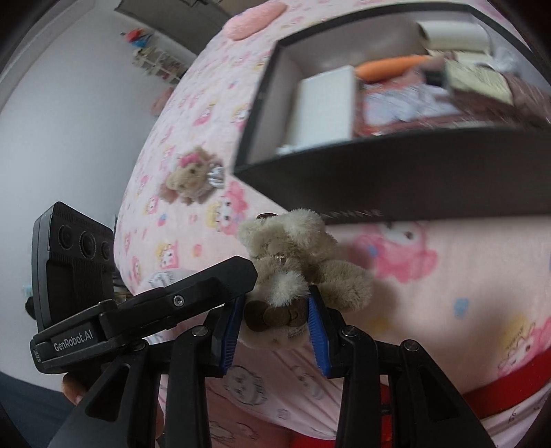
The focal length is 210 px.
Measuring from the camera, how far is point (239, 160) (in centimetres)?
15.7

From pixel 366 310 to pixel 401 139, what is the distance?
0.152m

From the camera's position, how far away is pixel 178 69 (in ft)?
5.774

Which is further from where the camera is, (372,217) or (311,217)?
(372,217)

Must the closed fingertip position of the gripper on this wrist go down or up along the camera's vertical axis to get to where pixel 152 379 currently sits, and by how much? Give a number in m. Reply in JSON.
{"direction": "down", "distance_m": 0.018}

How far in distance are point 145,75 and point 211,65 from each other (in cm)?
187.4

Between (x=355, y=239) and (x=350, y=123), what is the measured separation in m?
0.109

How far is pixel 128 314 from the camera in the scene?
0.067 m

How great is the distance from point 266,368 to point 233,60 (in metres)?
0.806

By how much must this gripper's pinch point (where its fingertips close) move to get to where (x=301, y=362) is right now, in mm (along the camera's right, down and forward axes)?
(27, 85, 49)

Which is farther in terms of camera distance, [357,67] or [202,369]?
[357,67]

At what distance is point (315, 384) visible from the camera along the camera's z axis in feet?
0.530

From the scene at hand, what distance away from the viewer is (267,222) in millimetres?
147

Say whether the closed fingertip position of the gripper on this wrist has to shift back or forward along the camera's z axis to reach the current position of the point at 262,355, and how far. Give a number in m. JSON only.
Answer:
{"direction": "forward", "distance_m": 0.049}

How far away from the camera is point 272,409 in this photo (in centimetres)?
15.5

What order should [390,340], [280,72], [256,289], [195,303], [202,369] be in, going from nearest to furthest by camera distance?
1. [202,369]
2. [195,303]
3. [256,289]
4. [390,340]
5. [280,72]

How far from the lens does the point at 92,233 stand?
124 mm

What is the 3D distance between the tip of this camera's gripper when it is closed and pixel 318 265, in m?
0.036

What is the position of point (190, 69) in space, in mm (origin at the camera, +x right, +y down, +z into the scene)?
(-509, -1034, 939)

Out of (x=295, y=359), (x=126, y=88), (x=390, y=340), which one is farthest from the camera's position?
(x=126, y=88)

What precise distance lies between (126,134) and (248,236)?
235.7 centimetres

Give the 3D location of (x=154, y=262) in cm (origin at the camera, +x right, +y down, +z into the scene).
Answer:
(-26.9, 6.0, 42.8)

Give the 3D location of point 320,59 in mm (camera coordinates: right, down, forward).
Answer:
(68, -252, 219)

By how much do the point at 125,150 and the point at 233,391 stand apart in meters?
2.339

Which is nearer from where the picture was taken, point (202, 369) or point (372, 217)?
point (202, 369)

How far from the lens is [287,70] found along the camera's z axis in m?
0.221

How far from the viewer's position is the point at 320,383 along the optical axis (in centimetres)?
16.3
